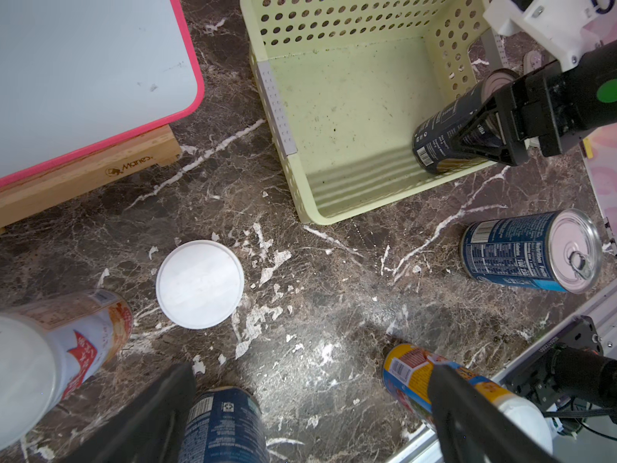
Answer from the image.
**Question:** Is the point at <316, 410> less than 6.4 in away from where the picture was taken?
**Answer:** No.

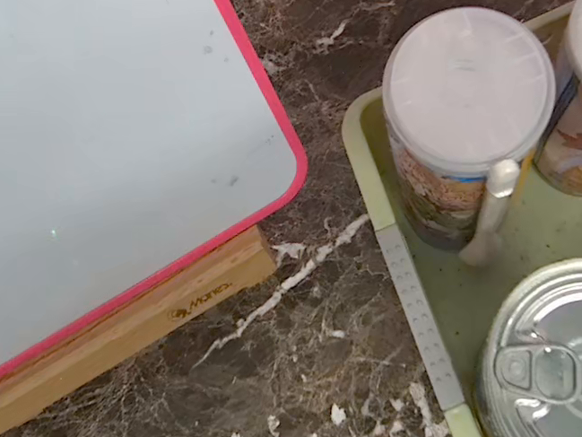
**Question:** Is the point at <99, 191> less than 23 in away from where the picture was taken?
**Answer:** Yes.

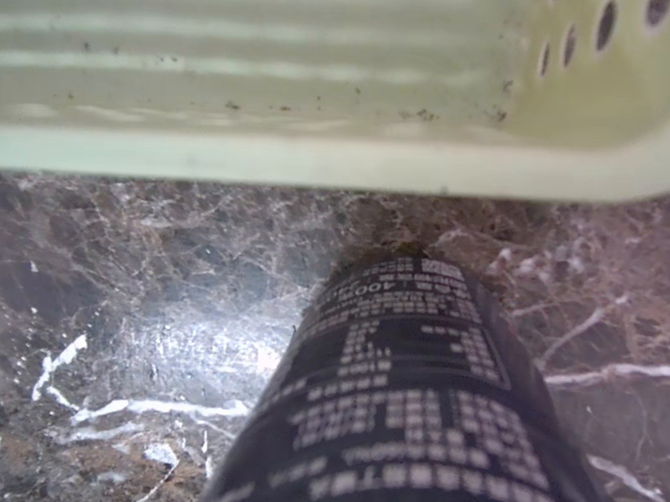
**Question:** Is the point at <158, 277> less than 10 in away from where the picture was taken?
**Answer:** Yes.

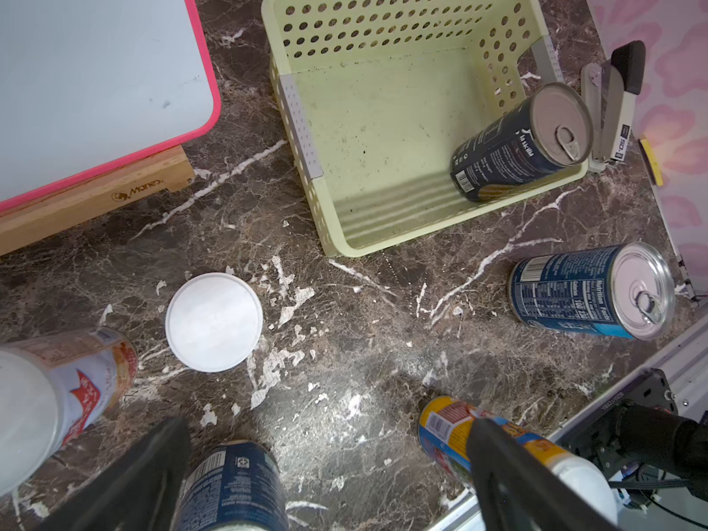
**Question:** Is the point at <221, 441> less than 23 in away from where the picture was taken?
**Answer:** Yes.

